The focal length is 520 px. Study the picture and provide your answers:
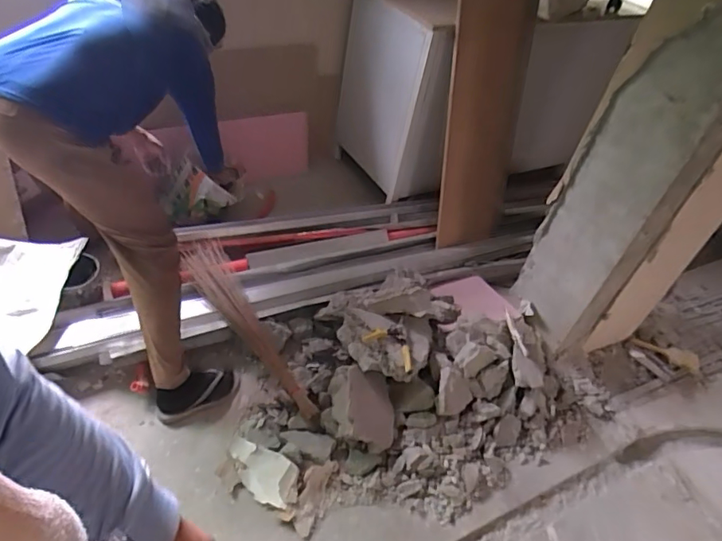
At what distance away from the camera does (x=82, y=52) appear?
1259 mm

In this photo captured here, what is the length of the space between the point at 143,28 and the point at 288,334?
968mm

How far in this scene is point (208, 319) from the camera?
1.60 m

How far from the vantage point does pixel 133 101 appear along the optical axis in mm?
1329

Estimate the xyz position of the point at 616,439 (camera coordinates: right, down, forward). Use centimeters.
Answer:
(79.0, 52.8, 167.3)

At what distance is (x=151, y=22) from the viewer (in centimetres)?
128.9

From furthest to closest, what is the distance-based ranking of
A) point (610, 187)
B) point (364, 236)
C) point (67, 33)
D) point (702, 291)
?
point (702, 291)
point (364, 236)
point (610, 187)
point (67, 33)

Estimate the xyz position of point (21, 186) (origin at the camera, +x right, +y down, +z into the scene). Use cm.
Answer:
(-117.2, -28.9, 170.4)

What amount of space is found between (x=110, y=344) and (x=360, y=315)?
2.482 ft

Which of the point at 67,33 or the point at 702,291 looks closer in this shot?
the point at 67,33

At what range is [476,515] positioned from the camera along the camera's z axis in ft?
4.70

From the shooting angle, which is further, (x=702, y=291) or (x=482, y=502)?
(x=702, y=291)

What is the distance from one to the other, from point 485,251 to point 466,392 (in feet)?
2.50

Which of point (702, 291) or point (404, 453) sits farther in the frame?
point (702, 291)

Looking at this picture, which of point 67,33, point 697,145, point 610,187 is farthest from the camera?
point 610,187

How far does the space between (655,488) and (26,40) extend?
6.750 ft

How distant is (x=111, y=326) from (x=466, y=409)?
3.614ft

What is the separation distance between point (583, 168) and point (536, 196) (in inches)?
36.85

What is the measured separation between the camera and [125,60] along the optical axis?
50.78 inches

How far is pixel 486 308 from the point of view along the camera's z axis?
1795 mm

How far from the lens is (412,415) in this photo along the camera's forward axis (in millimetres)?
1539

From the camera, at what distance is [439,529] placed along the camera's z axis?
1386mm

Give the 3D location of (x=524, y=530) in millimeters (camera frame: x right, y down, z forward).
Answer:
(436, 703, 1434)
